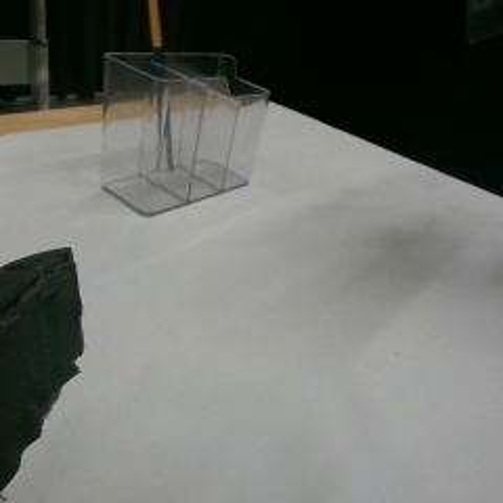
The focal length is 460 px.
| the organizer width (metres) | 0.129 |
